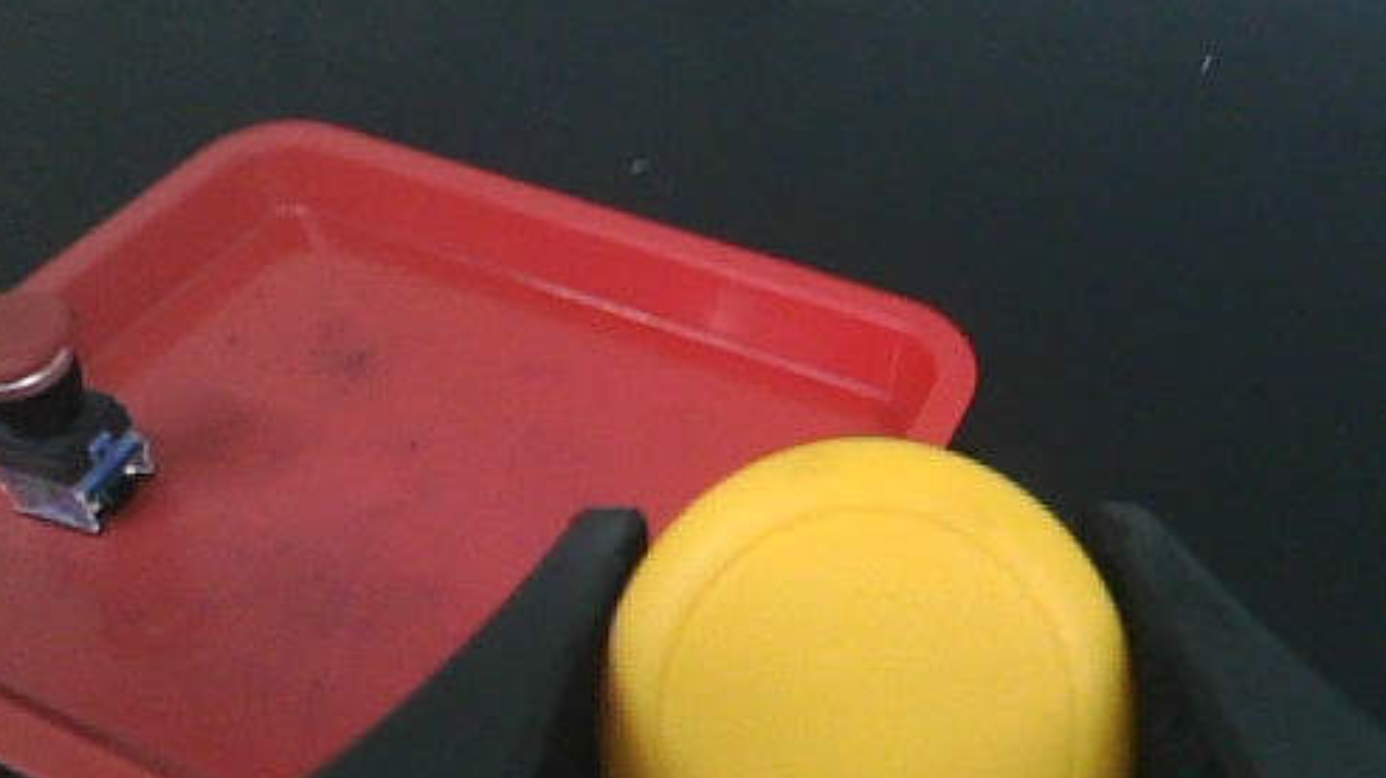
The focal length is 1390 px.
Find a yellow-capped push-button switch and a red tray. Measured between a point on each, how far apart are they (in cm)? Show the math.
Yellow-capped push-button switch: at (871, 692), depth ≈ 9.9 cm
Red tray: at (390, 359), depth ≈ 52.4 cm
Gap in the image plane ≈ 17.8 cm
Depth gap = 52.4 − 9.9 = 42.5 cm
Distance = √(gap in the image plane² + depth gap²) = √(17.8² + 42.5²) = 46.1 cm
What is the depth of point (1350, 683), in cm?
43.3
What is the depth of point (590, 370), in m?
0.522
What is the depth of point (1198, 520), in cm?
47.9
